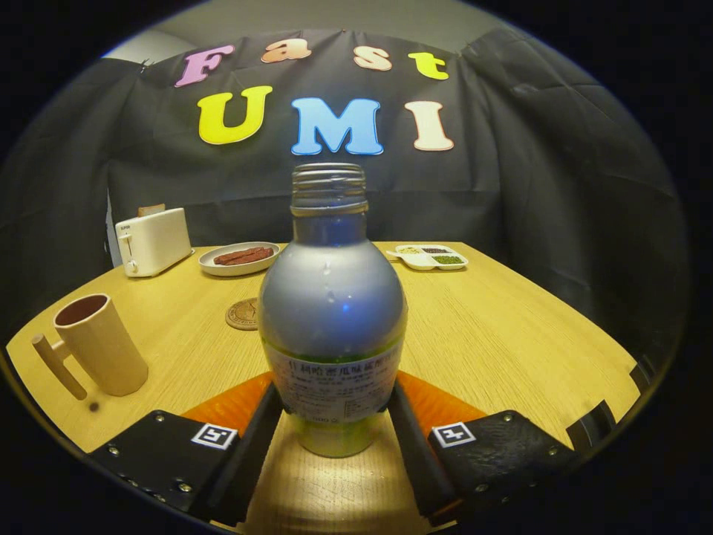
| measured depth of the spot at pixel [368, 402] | 10 cm |
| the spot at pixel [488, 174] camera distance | 73 cm |
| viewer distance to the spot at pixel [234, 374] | 20 cm |
